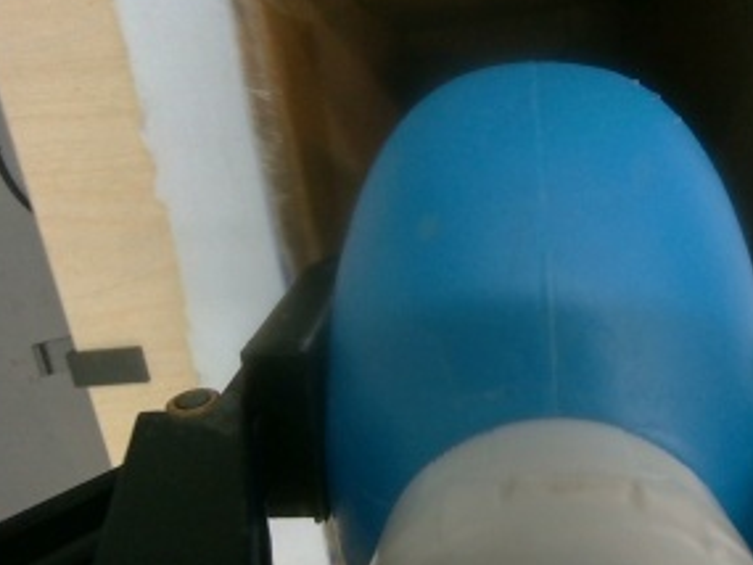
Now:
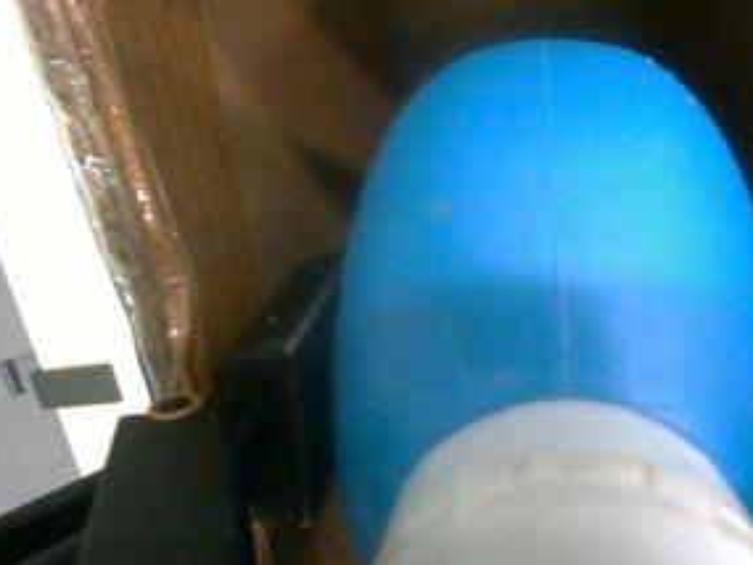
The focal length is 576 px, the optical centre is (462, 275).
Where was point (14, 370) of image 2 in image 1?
[46, 352]
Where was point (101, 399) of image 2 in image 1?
[131, 379]
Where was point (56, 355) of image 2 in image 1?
[90, 337]
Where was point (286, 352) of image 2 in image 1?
on the gripper
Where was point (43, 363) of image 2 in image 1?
[78, 344]
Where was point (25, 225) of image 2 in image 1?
[71, 219]
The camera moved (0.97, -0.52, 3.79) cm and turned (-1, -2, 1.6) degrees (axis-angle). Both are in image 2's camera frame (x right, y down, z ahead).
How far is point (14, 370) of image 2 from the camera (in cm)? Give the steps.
In image 1: (46, 352)
Lens distortion: small
With the camera's turn undone = (46, 352) rotated by (1, 2, -1.6) degrees = (79, 351)
Shift in x = 79 − 14 = 65 px
Pixels from centre = 79 − 462 = -383 px
Depth = (focal length × move right − pixels from centre × move ahead) ÷ shift = (576 × 0.97 − (-383) × 3.79) ÷ 65 = (558.72 − (-1451.57)) ÷ 65 = 2010.29 ÷ 65 = 30.9 cm
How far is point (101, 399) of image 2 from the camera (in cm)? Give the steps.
In image 1: (131, 379)
Lens distortion: small
With the camera's turn undone = (131, 379) rotated by (1, 2, -1.6) degrees = (161, 375)
Shift in x = 161 − 101 = 60 px
Pixels from centre = 161 − 462 = -301 px
Depth = (focal length × move right − pixels from centre × move ahead) ÷ shift = (576 × 0.97 − (-301) × 3.79) ÷ 60 = (558.72 − (-1140.79)) ÷ 60 = 1699.51 ÷ 60 = 28.3 cm
